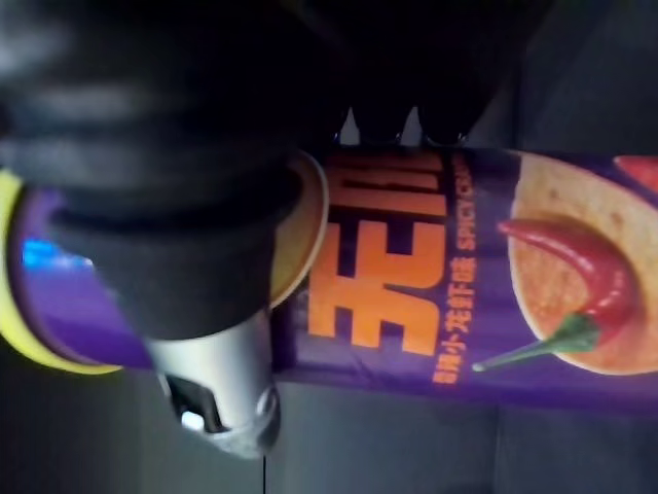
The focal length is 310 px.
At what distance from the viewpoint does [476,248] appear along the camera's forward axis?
0.075 m

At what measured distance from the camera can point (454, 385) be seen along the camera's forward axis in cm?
7.9

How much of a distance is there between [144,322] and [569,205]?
0.100 m

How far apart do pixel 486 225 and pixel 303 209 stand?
45mm

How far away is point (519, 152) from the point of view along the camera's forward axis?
87 millimetres

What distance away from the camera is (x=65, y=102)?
4.1 cm

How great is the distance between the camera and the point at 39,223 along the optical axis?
77mm

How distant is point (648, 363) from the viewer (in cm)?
7.3

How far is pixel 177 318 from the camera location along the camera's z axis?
59 mm

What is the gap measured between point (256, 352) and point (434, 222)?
0.171ft

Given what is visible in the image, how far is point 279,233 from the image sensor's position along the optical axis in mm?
74

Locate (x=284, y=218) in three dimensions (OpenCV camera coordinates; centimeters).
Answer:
(-0.7, -0.7, 5.9)

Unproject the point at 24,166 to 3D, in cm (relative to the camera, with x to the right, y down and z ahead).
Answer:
(-4.7, -1.4, 4.8)

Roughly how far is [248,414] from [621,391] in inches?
3.65

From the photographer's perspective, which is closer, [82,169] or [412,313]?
[82,169]

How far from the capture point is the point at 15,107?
0.142ft

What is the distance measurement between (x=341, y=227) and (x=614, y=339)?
0.228ft

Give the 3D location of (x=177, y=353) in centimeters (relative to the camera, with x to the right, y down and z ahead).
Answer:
(-3.0, 2.0, 6.4)

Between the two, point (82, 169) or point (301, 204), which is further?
point (301, 204)

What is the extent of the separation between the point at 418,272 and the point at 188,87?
5.9cm

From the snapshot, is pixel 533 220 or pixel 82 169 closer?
pixel 82 169
